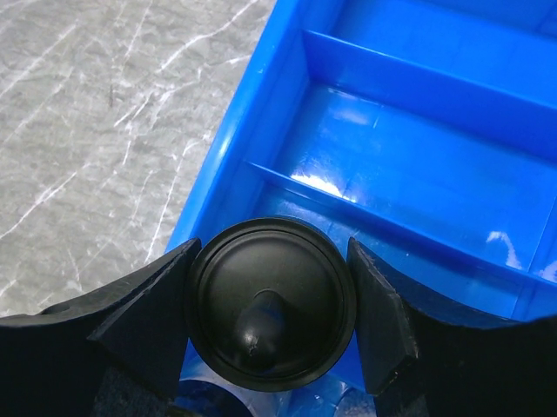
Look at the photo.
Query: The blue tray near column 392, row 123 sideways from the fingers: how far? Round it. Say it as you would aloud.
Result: Right eight centimetres.
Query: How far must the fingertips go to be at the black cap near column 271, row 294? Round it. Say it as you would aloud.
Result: Four centimetres.
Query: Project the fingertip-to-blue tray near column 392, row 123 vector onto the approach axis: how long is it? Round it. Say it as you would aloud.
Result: Eleven centimetres.
